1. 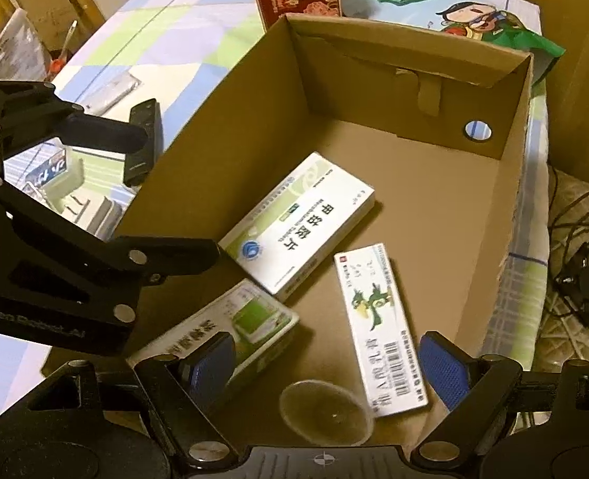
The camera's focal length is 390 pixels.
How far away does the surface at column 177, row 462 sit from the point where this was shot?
55 millimetres

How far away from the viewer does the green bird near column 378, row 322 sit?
264 millimetres

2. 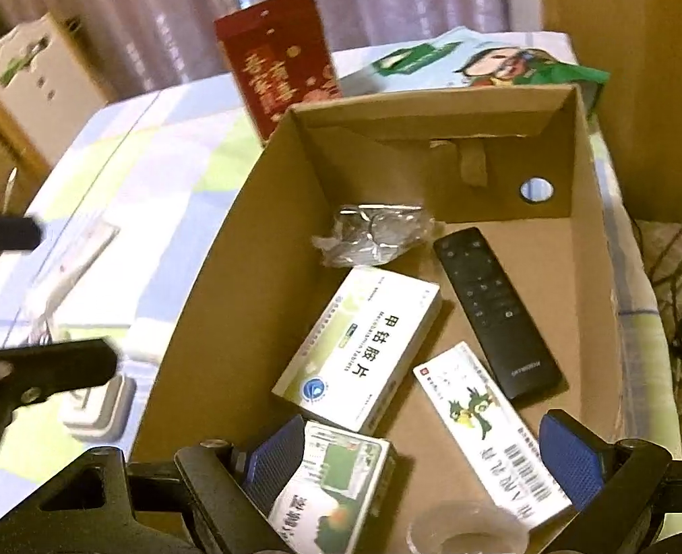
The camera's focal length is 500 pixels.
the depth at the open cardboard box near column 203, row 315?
273 millimetres

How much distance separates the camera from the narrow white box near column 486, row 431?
270 millimetres

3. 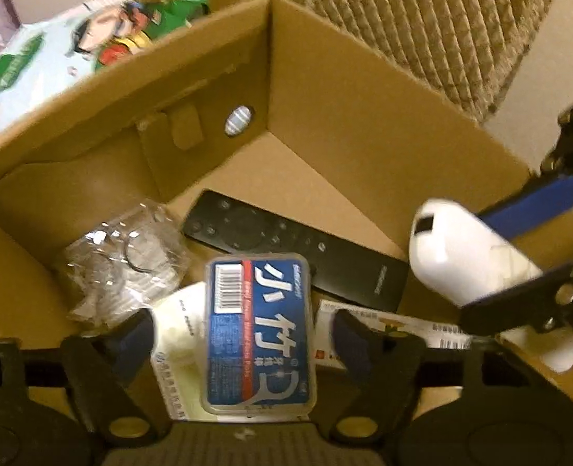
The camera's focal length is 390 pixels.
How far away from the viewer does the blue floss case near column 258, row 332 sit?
182 millimetres

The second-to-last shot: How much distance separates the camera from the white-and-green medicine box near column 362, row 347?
333 millimetres

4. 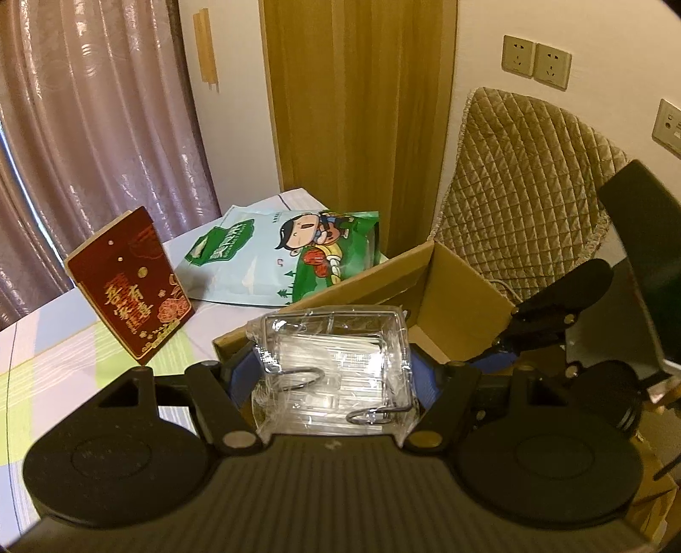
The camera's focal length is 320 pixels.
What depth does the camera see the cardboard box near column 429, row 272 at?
300 millimetres

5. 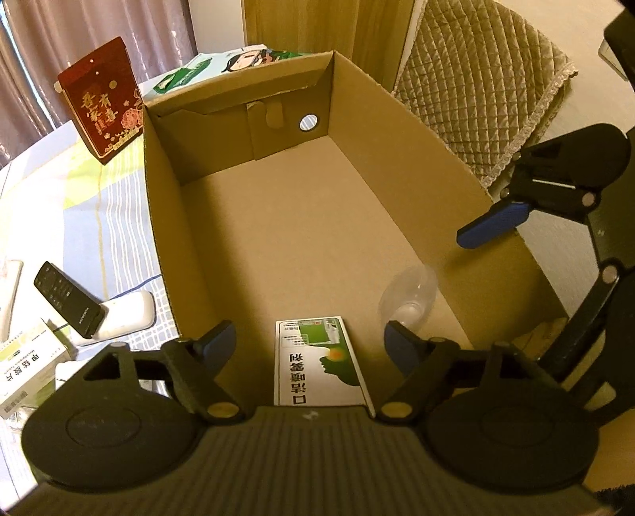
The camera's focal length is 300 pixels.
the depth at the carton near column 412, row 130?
222 millimetres

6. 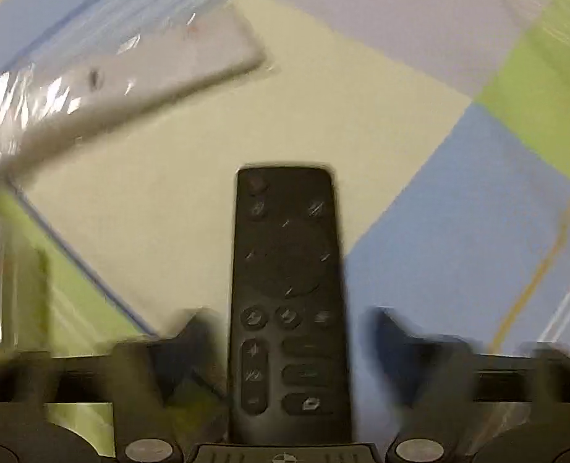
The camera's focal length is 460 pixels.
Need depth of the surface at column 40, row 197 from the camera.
183 millimetres

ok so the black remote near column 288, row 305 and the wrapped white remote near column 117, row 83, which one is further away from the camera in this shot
the wrapped white remote

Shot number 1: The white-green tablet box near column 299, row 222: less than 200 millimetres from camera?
no

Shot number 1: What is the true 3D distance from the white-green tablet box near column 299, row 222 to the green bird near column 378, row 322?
104 millimetres

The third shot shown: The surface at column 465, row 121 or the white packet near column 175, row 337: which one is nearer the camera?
the surface at column 465, row 121

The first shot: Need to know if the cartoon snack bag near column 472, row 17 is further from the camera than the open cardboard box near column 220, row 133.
yes

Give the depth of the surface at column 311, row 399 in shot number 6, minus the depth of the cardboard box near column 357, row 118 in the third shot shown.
-98 millimetres

